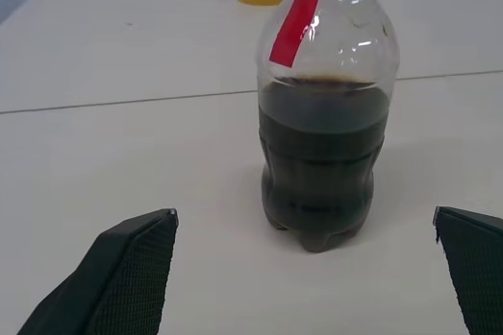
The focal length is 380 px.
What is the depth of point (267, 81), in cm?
16.6
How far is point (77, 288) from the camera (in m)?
0.063
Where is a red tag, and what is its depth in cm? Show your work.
Location: (298, 15)
Edges: (290, 11), (313, 20)
Apparent span = √((313 - 290)² + (20 - 11)²) = 25 px
Actual span ≈ 1.0 cm
Depth = focal length × actual span / apparent span = 380 × 1.0 / 25 = 15.2 cm
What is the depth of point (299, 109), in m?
0.160
